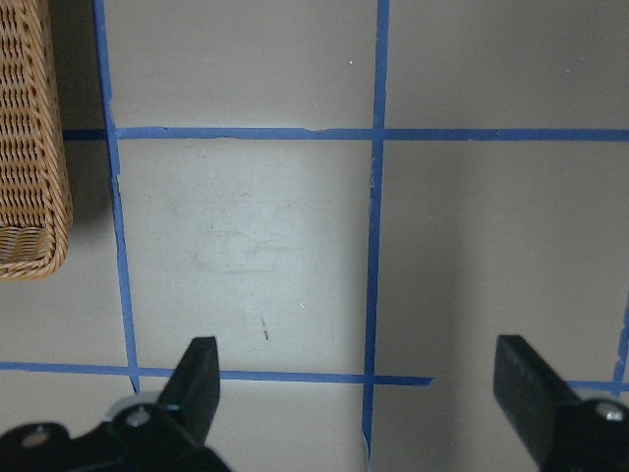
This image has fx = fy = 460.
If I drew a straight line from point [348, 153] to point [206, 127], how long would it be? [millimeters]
131
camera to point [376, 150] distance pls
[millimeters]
412
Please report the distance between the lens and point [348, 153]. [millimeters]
415
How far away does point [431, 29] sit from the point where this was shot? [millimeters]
392
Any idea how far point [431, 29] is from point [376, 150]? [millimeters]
112
